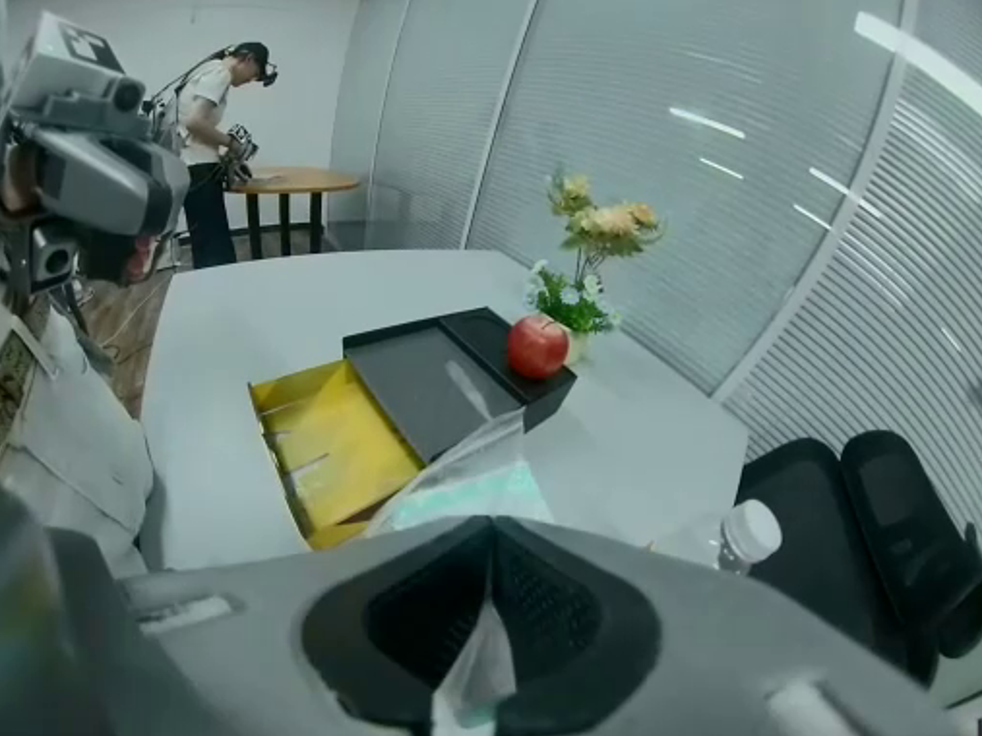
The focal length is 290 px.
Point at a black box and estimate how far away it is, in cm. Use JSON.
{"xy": [446, 380], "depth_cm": 35.6}
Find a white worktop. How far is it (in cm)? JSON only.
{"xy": [241, 328], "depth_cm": 39.7}
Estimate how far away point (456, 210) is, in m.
1.252
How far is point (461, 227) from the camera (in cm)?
125.0
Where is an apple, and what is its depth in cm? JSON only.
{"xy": [539, 345], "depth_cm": 34.3}
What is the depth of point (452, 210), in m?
1.269
